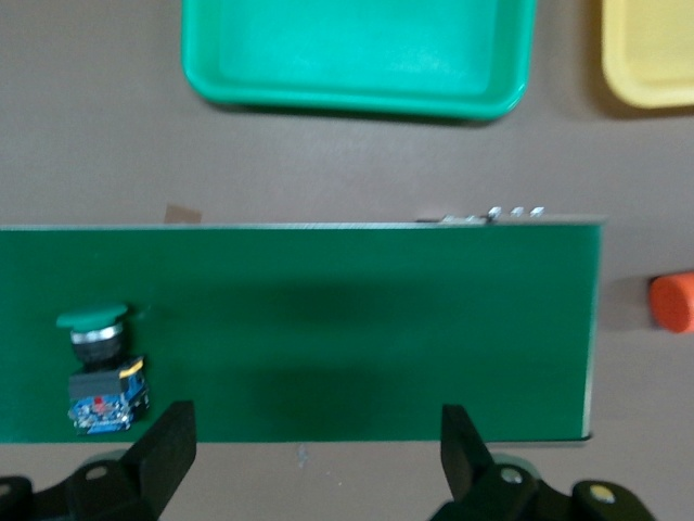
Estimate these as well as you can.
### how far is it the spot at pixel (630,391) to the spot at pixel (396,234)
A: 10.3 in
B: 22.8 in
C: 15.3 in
A

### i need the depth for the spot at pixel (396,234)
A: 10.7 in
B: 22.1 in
A

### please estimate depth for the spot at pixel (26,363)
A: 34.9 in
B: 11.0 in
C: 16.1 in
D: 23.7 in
B

